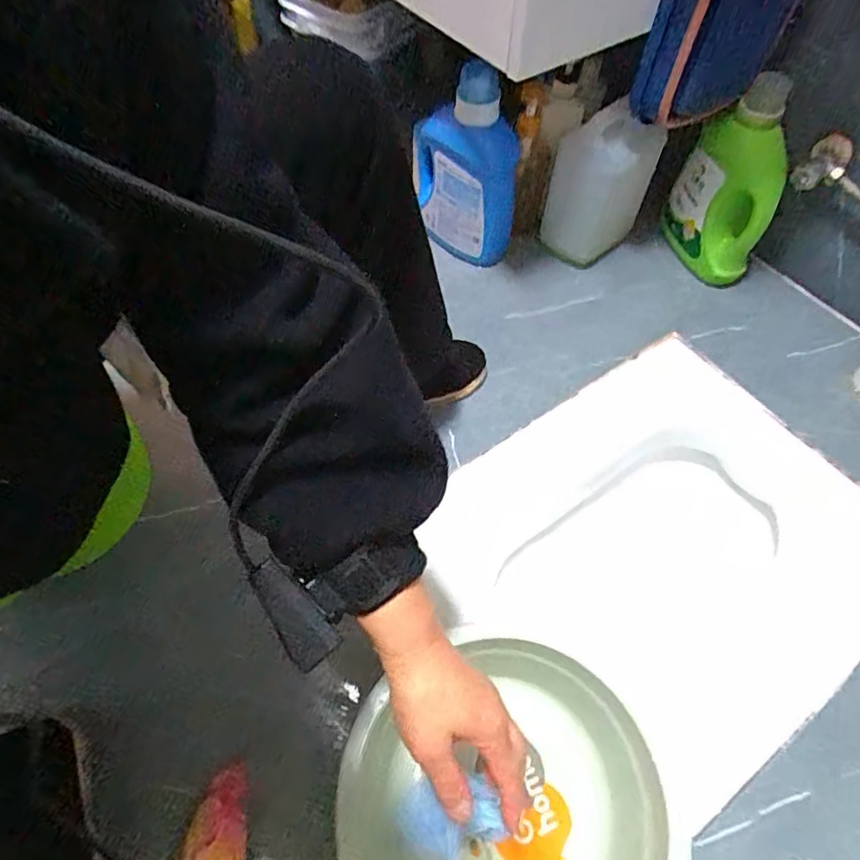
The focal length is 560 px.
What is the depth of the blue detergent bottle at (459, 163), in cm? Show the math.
Edges: (475, 57), (475, 265)
Actual size: about 30.6 cm
Apparent size = 265 - 57 = 208 px
Distance = focal length * actual size / apparent size = 560 * 30.6 / 208 = 82.4 cm
